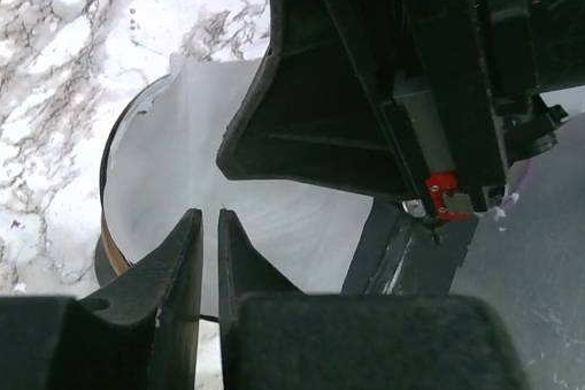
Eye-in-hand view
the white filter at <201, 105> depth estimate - 177mm
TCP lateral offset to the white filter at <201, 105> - left by 5mm
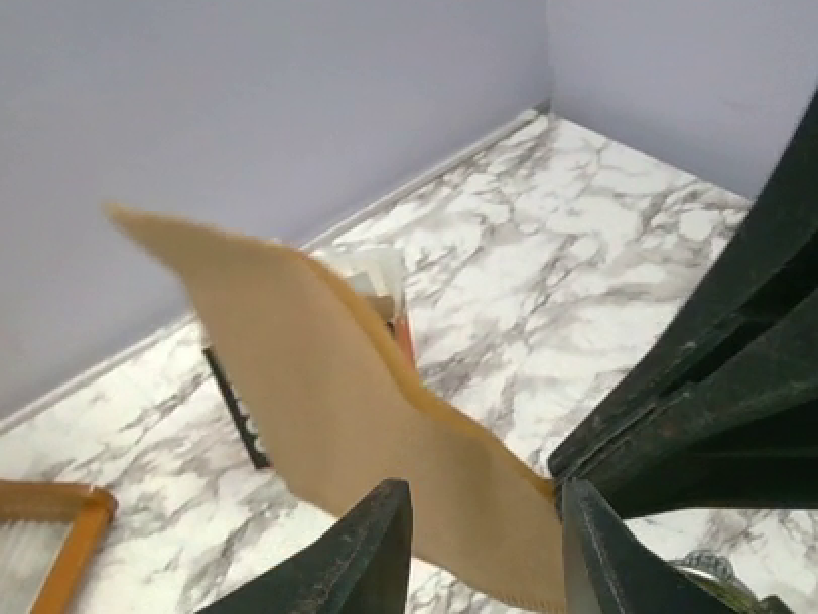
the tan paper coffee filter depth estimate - 186mm
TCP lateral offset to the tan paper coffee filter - left by 35mm
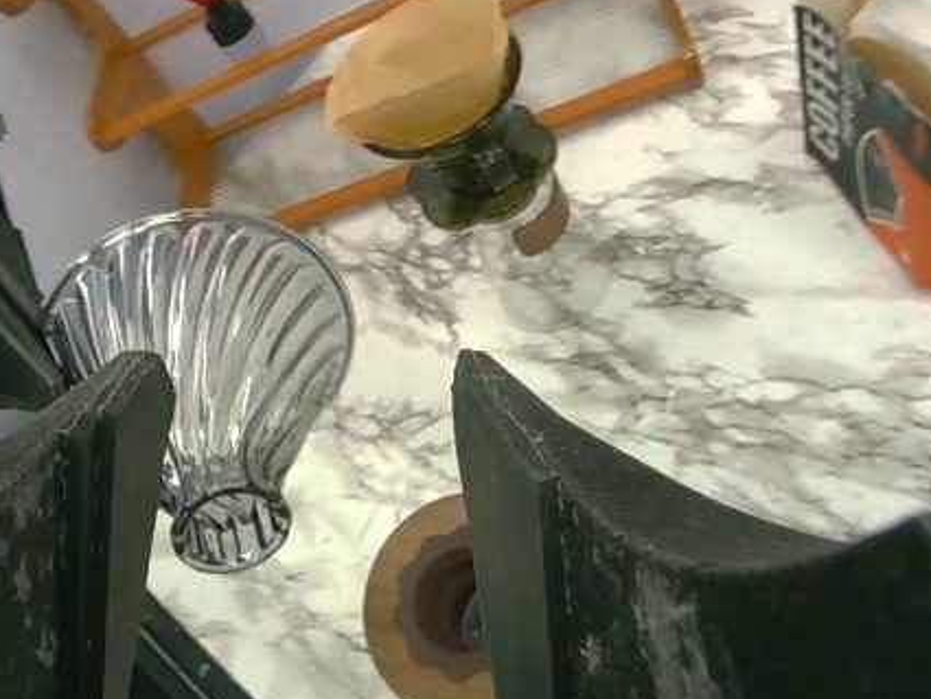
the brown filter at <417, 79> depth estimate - 461mm
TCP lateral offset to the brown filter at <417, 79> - right by 49mm
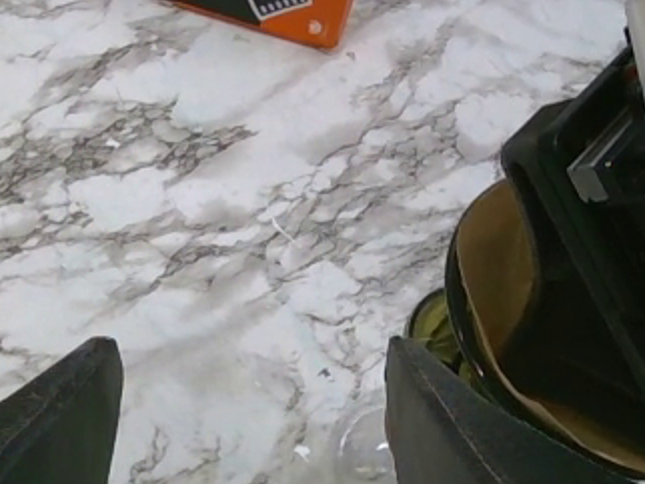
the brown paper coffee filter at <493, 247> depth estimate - 226mm
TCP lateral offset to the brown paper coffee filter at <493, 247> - right by 66mm
